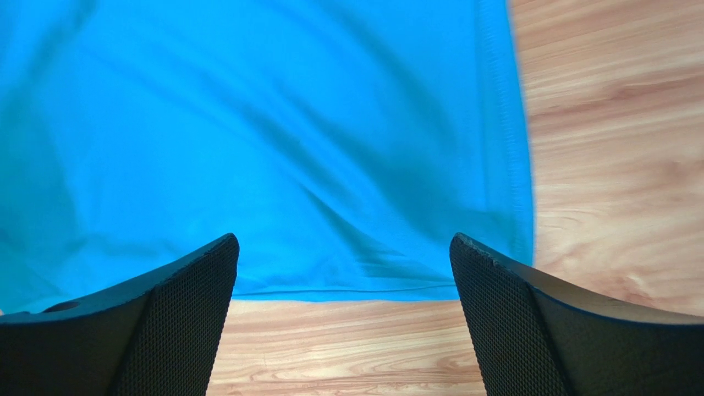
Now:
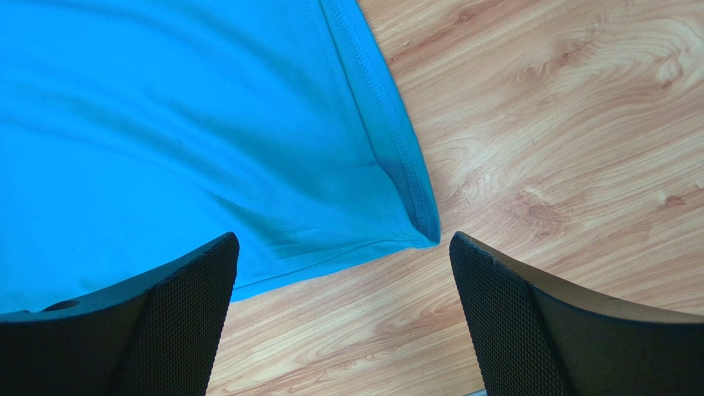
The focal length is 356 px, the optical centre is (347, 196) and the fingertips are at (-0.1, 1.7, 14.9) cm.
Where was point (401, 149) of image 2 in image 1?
[516, 205]
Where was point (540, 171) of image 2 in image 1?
[651, 263]
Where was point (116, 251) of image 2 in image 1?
[204, 226]
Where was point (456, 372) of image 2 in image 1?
out of view
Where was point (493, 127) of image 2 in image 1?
[615, 209]
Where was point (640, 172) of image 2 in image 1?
out of view
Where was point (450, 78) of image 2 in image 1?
[586, 150]
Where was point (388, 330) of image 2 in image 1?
[449, 366]
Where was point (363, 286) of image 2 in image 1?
[438, 320]
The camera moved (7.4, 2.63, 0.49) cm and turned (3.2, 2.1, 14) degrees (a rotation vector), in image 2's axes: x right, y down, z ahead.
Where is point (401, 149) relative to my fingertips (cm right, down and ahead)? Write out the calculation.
Same point in image 1: (516, 205)
Lens distortion: small
Without the rotation = (516, 205) rotated by (-3.2, -2.1, -14) degrees = (500, 185)
Shift in x = 500 − 401 = 99 px
Pixels from centre = 500 − 347 = 153 px
Depth = (focal length × move right − pixels from centre × move ahead) ÷ shift = (356 × 7.4 − 153 × 0.49) ÷ 99 = (2634.4 − 74.97) ÷ 99 = 2559.43 ÷ 99 = 25.9 cm
Right of the camera = (x − centre x) × depth ÷ focal length = (401 − 347) × 25.9 ÷ 356 = 3.9 cm
Down from the camera = (y − centre y) × depth ÷ focal length = (149 − 196) × 25.9 ÷ 356 = -3.4 cm
Offset = (right, down, depth) − fingertips = (3.9, -3.4, 25.9) − (-0.1, 1.7, 14.9) = (4.0, -5.1, 11.0) cm
Would closing now pinch that exact spot? no
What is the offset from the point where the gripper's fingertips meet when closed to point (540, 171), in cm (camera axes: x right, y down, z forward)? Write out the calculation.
Same point in image 1: (651, 263)
Lens distortion: small
Without the rotation = (651, 263) rotated by (-3.2, -2.1, -14) degrees = (640, 209)
Shift in x = 640 − 540 = 100 px
Pixels from centre = 640 − 347 = 293 px
Depth = (focal length × move right − pixels from centre × move ahead) ÷ shift = (356 × 7.4 − 293 × 0.49) ÷ 100 = (2634.4 − 143.57) ÷ 100 = 2490.83 ÷ 100 = 24.9 cm
Right of the camera = (x − centre x) × depth ÷ focal length = (540 − 347) × 24.9 ÷ 356 = 13.5 cm
Down from the camera = (y − centre y) × depth ÷ focal length = (171 − 196) × 24.9 ÷ 356 = -1.7 cm
Offset = (right, down, depth) − fingertips = (13.5, -1.7, 24.9) − (-0.1, 1.7, 14.9) = (13.6, -3.4, 10.0) cm
Would closing now pinch that exact spot? no
